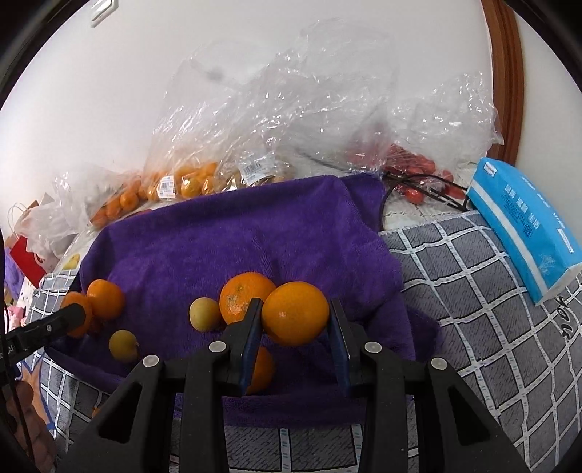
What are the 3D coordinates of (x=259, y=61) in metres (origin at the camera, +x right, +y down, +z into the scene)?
(-0.058, -0.300, 0.265)

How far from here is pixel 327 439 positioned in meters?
0.09

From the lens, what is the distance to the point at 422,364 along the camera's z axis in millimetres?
68

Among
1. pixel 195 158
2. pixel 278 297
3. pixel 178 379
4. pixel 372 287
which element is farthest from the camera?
pixel 195 158

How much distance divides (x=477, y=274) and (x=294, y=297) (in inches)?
6.34

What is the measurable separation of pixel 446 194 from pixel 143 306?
0.36m

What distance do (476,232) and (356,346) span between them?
0.607ft

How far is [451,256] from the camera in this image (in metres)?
0.17

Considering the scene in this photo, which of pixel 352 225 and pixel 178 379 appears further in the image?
pixel 352 225

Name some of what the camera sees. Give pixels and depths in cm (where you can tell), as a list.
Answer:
- blue tissue pack (524, 226)
- mandarin (244, 297)
- checked cloth (484, 298): 12.7 cm

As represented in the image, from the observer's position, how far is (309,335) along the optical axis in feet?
0.32

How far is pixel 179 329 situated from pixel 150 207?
0.943ft

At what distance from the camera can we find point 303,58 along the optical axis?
126 mm

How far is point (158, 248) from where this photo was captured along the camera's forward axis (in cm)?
23.3

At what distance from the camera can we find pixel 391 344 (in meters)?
0.10

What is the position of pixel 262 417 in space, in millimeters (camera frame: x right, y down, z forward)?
(-17, 88, 91)

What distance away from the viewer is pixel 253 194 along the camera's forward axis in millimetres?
235

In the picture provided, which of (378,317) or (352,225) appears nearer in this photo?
(378,317)
